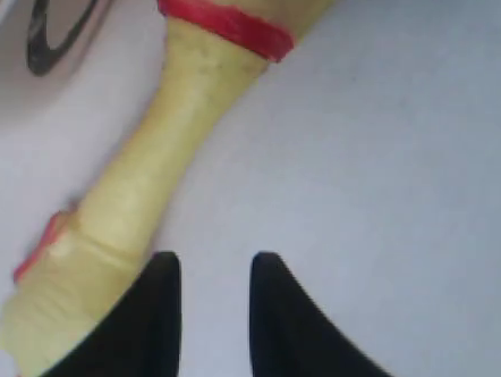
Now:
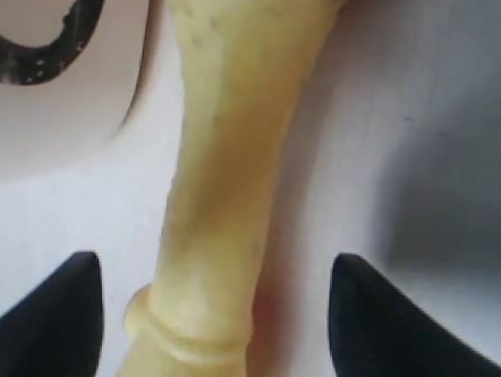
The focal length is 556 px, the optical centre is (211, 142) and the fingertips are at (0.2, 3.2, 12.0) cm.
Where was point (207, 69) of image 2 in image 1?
[204, 88]
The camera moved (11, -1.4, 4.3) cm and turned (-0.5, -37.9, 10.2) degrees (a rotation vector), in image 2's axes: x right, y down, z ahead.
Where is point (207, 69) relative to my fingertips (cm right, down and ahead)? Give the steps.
Match in image 1: (204, 88)
Lens distortion: small
With the camera's turn undone = (204, 88) rotated by (0.5, 37.9, -10.2) degrees = (616, 32)
Shift in x = 616 - 207 = 409 px
Pixels from centre = 616 - 211 = 405 px
Depth = (focal length * move right - pixels from centre * move ahead) / shift = (556 * 11 - 405 * 4.3) / 409 = (6116 - 1741.5) / 409 = 4374.5 / 409 = 10.7 cm
Right of the camera = (x - centre x) * depth / focal length = (207 - 211) * 10.7 / 556 = -0.1 cm
Down from the camera = (y - centre y) * depth / focal length = (69 - 142) * 10.7 / 556 = -1.4 cm
Offset = (right, down, depth) - fingertips = (-0.1, -1.4, 10.7) - (0.2, 3.2, 12.0) = (-0.3, -4.6, -1.3) cm
Between the fingers? no
